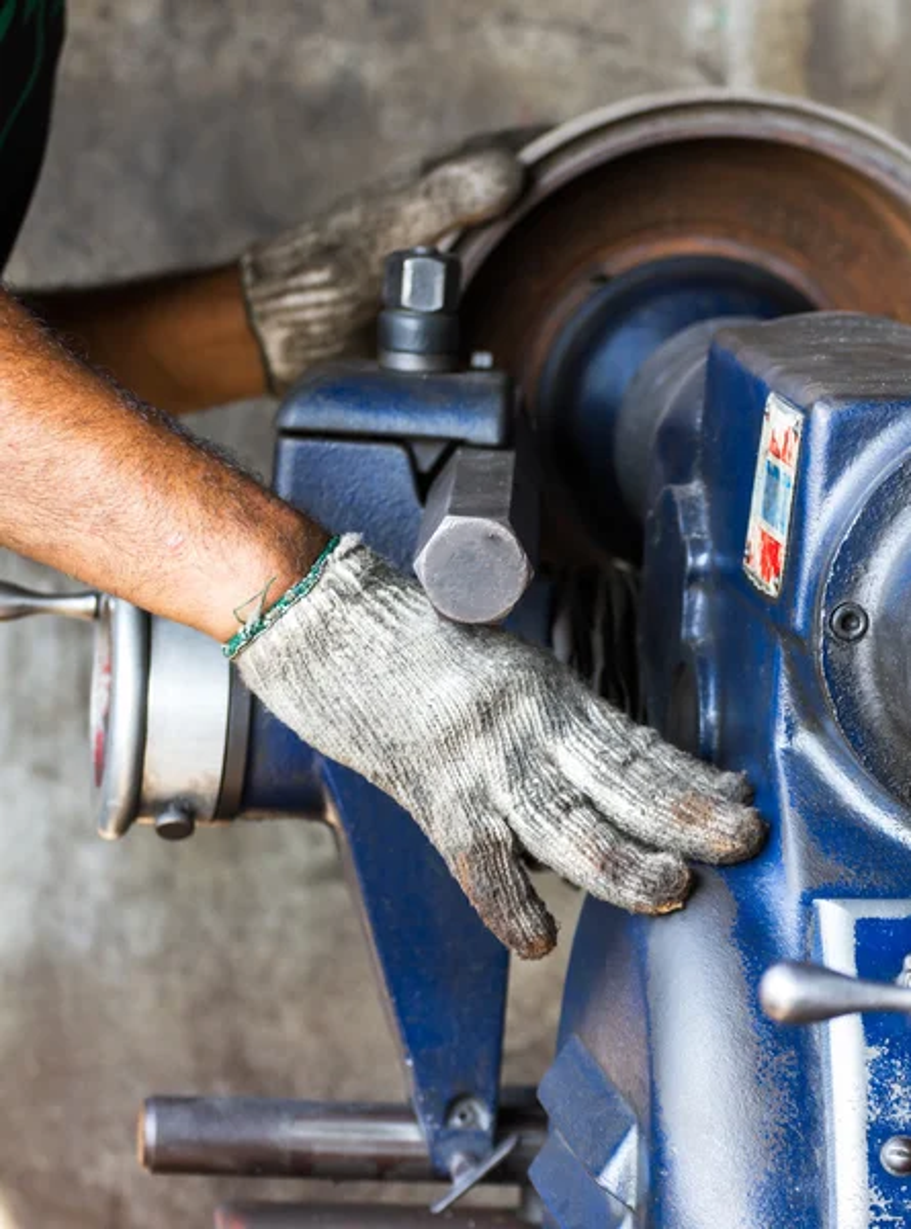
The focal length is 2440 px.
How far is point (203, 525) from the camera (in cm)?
95.2
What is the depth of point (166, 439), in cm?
95.9
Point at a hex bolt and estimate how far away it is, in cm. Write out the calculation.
Position in the image: (478, 537)
Endpoints: (467, 621), (488, 449)
Size in pixels = sqrt((488 - 467)**2 + (621 - 449)**2) = 173 px
Real size ~ 6.4 cm
Distance from the camera = focal length * real size / size in pixels = 2440 * 6.4 / 173 = 90.3 cm
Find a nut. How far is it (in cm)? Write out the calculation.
Position in the image: (422, 281)
Endpoints: (385, 279), (459, 283)
Size in pixels = sqrt((459 - 385)**2 + (283 - 279)**2) = 74 px
Real size ~ 3.3 cm
Distance from the camera = focal length * real size / size in pixels = 2440 * 3.3 / 74 = 108.8 cm
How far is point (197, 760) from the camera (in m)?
1.020
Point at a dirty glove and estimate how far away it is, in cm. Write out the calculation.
Position in the image: (492, 748)
Endpoints: (271, 613), (738, 859)
Size in pixels = sqrt((738 - 271)**2 + (859 - 613)**2) = 528 px
Real size ~ 20.3 cm
Distance from the camera = focal length * real size / size in pixels = 2440 * 20.3 / 528 = 93.8 cm
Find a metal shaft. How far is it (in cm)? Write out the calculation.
Position in the image: (308, 1141)
Endpoints: (140, 1133), (541, 1146)
Size in pixels = sqrt((541 - 140)**2 + (1146 - 1133)**2) = 401 px
Real size ~ 18.0 cm
Distance from the camera = focal length * real size / size in pixels = 2440 * 18.0 / 401 = 109.5 cm
